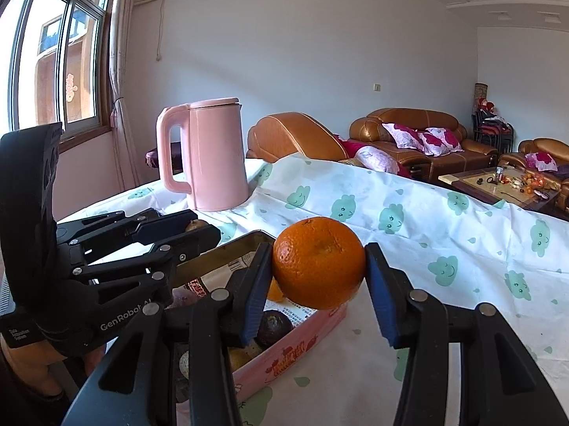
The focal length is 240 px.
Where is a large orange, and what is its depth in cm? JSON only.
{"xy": [319, 262], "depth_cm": 10.0}
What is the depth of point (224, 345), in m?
0.057
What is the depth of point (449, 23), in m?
2.936
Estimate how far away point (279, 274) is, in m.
0.104
